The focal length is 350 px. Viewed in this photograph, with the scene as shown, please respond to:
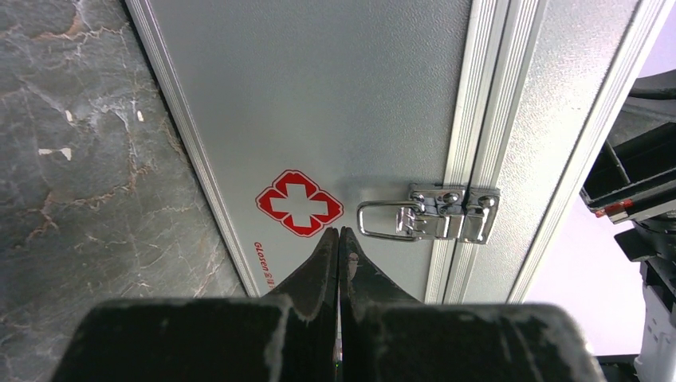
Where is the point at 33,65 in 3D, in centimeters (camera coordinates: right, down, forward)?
(-7.7, -3.2, 8.5)

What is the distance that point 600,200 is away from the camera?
0.675ft

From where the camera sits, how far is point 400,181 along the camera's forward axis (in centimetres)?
13.8

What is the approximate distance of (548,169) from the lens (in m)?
0.123

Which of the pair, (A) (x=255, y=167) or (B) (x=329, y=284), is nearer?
(B) (x=329, y=284)

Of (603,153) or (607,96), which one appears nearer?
(607,96)

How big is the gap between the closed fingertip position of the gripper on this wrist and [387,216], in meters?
0.022

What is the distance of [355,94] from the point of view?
0.118 m

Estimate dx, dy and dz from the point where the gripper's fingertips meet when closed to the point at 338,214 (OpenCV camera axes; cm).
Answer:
(0.0, -0.8, 0.8)

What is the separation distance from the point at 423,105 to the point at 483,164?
0.033 m

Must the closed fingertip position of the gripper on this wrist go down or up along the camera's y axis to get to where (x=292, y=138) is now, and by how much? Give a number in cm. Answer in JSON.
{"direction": "up", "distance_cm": 3.9}

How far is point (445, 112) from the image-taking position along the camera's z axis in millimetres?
117

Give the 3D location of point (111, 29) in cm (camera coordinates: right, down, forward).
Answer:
(-7.3, -5.2, 10.8)

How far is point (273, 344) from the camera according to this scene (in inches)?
1.22

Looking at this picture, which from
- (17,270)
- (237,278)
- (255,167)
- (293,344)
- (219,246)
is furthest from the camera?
(237,278)

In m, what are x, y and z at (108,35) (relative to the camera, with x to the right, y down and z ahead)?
(-0.074, -0.049, 0.107)

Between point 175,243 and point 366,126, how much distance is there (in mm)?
93

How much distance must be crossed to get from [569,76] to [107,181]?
14.6 centimetres

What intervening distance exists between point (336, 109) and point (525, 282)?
0.409 feet

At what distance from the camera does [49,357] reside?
0.093 m

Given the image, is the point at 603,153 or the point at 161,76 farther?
the point at 603,153

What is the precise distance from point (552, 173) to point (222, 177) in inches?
5.25

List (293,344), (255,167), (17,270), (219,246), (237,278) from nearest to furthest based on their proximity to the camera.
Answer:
1. (293,344)
2. (17,270)
3. (255,167)
4. (219,246)
5. (237,278)

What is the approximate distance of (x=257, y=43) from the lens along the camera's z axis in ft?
0.373

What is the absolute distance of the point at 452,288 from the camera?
0.582ft

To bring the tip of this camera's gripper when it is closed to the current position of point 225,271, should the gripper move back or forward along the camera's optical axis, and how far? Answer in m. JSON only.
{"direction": "forward", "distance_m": 0.041}

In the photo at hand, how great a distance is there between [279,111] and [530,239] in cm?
11.7
